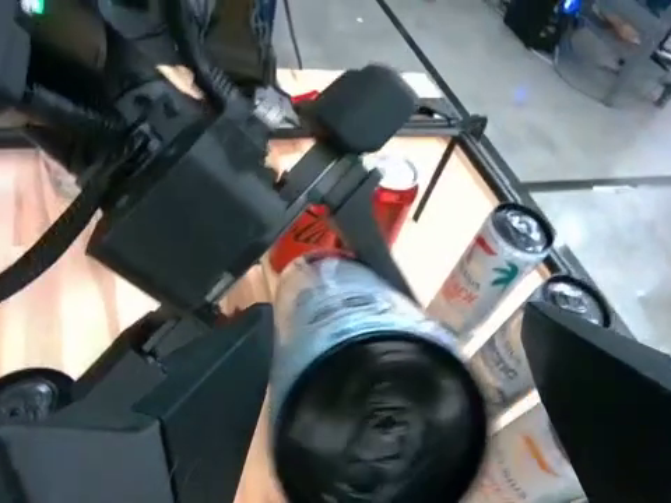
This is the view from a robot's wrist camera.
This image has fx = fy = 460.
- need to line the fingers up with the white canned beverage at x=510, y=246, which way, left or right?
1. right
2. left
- 1
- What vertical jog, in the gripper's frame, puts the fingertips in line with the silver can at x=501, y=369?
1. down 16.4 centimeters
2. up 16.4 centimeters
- 1
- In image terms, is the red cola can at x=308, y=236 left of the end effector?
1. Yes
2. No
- 1
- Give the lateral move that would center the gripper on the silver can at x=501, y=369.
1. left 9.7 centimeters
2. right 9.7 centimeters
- 2
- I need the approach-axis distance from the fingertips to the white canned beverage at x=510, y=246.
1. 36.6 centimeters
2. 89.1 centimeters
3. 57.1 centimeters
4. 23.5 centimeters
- 4
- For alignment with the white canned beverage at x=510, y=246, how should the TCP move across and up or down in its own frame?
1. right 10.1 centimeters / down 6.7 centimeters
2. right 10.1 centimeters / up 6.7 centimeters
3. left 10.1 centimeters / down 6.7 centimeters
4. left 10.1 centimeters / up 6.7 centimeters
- 1
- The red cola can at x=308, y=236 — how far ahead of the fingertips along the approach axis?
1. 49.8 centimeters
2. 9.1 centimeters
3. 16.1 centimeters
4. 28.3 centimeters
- 4
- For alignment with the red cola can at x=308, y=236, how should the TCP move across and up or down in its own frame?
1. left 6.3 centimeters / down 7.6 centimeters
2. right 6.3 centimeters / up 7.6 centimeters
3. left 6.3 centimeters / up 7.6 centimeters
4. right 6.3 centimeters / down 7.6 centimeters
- 1
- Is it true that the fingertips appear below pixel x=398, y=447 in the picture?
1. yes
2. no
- 2
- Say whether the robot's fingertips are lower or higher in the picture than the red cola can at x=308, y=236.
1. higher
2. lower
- 2
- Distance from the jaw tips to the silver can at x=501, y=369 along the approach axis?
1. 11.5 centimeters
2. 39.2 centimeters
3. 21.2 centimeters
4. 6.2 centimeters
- 3
